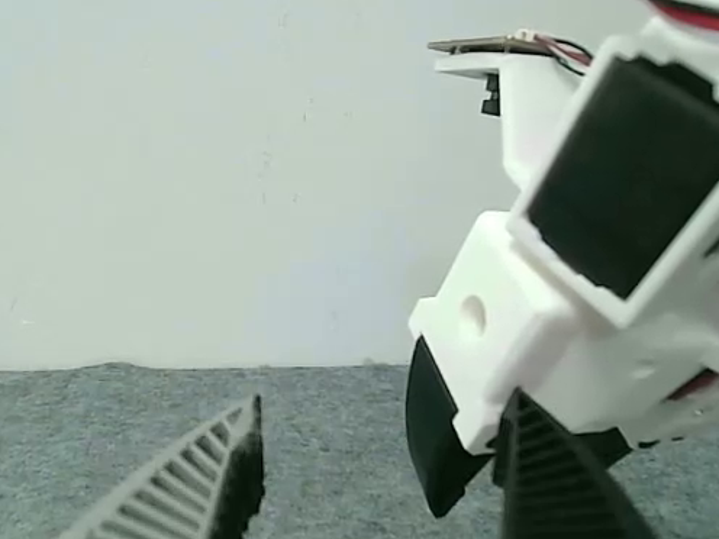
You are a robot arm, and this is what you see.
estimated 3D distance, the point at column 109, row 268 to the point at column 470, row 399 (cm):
35
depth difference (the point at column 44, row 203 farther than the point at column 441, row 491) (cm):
24
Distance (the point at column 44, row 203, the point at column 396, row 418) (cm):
26
